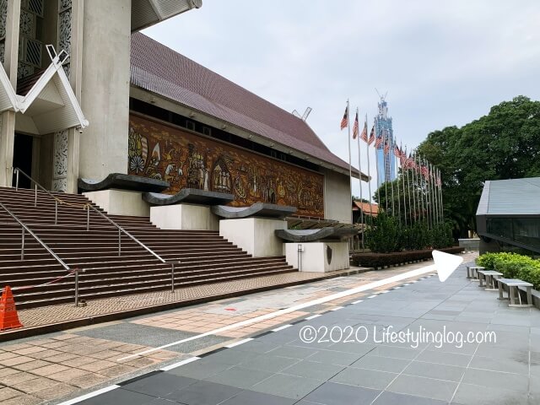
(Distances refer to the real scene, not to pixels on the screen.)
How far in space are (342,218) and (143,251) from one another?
29.8m

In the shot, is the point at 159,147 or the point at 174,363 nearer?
the point at 174,363

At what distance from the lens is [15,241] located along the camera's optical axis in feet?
33.4

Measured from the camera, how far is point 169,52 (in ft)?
94.3

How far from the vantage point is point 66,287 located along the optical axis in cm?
874

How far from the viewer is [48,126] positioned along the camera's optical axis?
60.5 feet

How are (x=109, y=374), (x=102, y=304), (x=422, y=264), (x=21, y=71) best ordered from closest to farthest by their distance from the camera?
(x=109, y=374)
(x=102, y=304)
(x=21, y=71)
(x=422, y=264)

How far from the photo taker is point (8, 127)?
15586mm

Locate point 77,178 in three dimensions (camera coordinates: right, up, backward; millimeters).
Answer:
(-7957, 992, -17547)

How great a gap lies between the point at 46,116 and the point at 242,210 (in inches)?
368

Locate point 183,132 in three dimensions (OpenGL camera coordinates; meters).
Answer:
(-4.55, 3.66, -22.34)

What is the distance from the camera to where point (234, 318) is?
7277 millimetres

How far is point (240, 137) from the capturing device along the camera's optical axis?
26766mm

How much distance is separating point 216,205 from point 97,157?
19.0 ft

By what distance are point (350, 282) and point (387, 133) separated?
17.9 m

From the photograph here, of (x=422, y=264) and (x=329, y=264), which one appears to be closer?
(x=329, y=264)

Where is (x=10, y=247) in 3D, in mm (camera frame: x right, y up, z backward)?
(-5945, -1034, -9742)

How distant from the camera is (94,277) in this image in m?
9.66

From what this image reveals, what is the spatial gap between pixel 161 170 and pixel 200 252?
319 inches

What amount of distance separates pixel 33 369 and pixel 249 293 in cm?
638

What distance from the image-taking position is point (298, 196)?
108 ft

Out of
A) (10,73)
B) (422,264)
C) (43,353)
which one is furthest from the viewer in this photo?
(422,264)

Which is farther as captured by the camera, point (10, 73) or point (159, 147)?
point (159, 147)
